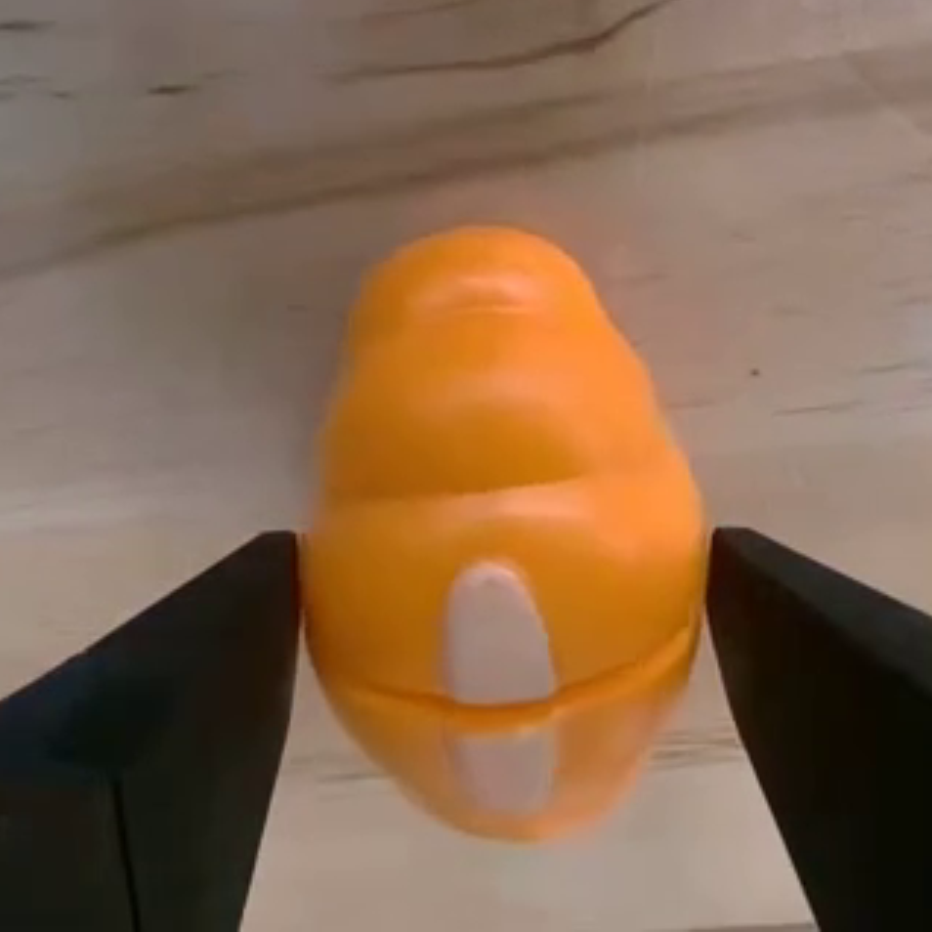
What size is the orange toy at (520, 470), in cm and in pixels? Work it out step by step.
Real size ≈ 6.1 cm
Edges: (460, 827), (559, 249)
Apparent size = √((559 - 460)² + (827 - 249)²) = 586 px
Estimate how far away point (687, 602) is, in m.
0.096
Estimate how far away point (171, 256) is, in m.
0.105
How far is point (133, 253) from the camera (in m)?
0.105
